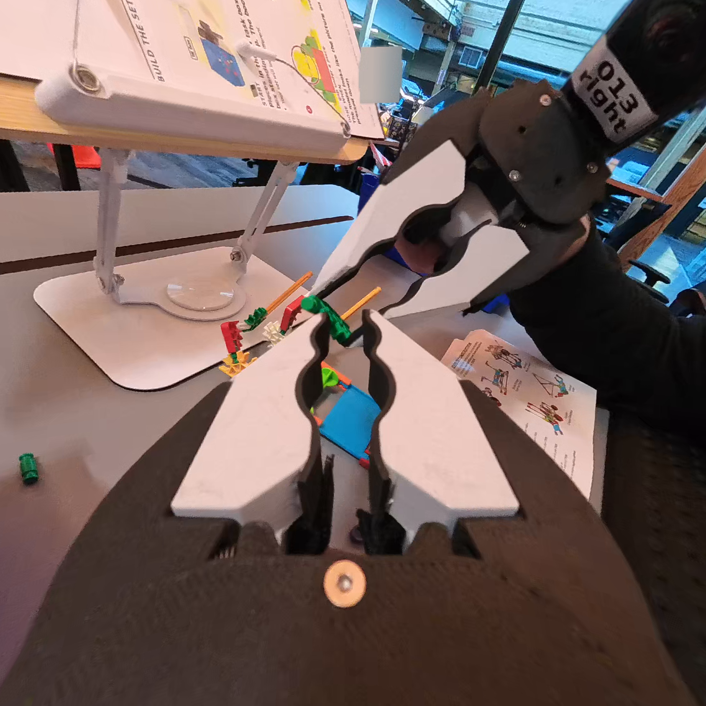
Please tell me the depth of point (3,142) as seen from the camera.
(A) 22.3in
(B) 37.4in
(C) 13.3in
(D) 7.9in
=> B
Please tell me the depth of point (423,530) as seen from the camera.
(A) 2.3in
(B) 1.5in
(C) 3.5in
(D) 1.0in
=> A
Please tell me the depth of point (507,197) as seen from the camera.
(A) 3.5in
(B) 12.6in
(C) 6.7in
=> C
